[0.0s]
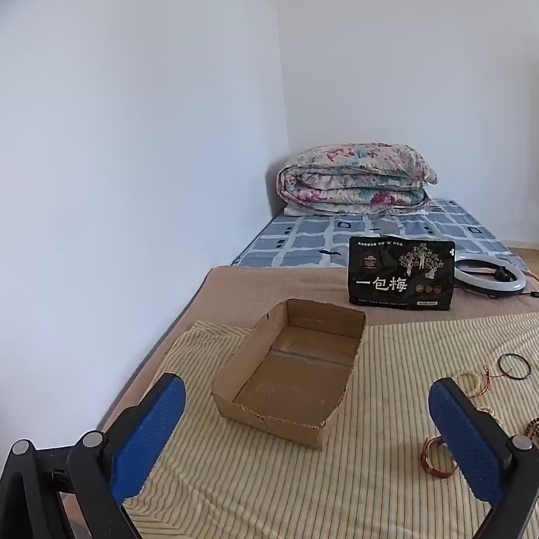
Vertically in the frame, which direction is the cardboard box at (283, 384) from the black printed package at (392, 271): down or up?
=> Down.
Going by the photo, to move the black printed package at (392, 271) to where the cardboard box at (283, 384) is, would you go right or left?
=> Left.
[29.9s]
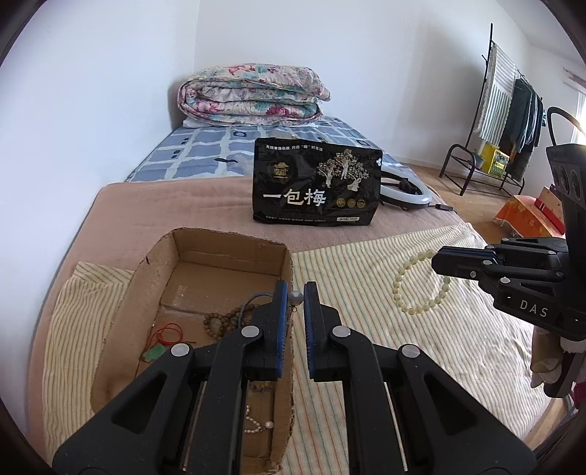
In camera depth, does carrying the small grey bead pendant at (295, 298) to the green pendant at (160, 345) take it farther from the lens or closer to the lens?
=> Farther.
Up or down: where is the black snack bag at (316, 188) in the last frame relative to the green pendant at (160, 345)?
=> Up.
